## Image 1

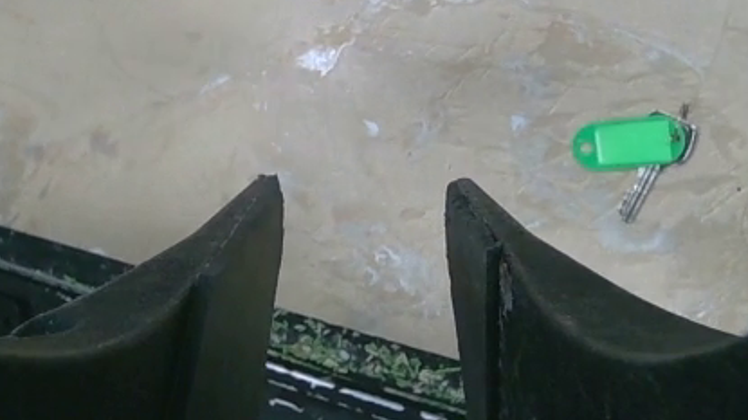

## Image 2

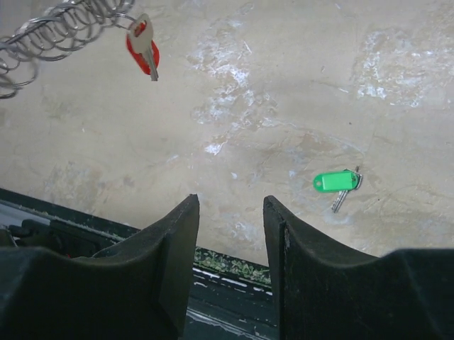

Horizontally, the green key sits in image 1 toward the right.
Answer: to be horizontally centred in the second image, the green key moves left.
